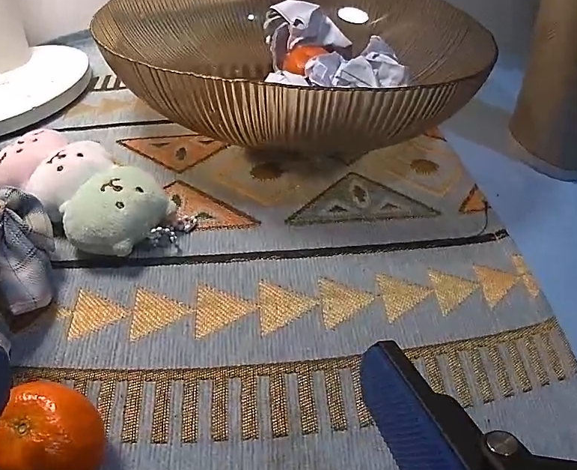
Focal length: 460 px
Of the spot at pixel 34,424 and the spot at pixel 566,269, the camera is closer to the spot at pixel 34,424.
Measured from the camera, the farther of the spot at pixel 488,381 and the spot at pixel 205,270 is the spot at pixel 205,270.
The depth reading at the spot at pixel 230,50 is 14.6 inches.
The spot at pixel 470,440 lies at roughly 3.0 inches from the camera.
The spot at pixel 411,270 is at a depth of 8.5 inches.
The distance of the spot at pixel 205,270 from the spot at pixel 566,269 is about 7.6 inches.
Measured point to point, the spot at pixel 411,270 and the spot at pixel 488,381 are 2.6 inches apart.
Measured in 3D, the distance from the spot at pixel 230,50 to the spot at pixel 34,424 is 13.3 inches.
